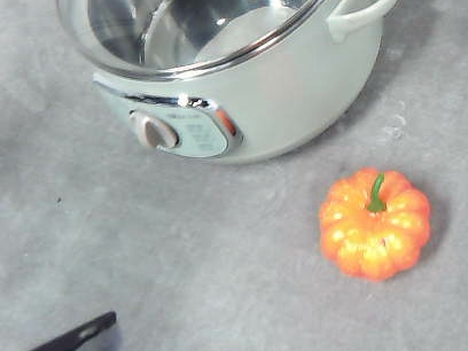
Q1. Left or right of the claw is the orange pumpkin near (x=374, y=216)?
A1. Right for the orange pumpkin near (x=374, y=216).

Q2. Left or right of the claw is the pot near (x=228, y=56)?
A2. Left for the pot near (x=228, y=56).

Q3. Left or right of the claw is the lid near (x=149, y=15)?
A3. Left for the lid near (x=149, y=15).

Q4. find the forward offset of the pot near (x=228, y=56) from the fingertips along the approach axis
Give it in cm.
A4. The pot near (x=228, y=56): 23.6 cm.

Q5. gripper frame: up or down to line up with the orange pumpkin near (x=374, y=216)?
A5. Move the gripper down.

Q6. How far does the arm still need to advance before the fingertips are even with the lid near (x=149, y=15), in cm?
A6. 41.0 cm.

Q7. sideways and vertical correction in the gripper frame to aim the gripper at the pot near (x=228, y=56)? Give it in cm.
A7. The gripper should go 4.7 cm left and 5.4 cm up.

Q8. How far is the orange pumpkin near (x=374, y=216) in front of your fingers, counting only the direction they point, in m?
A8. Something like 0.226 m.

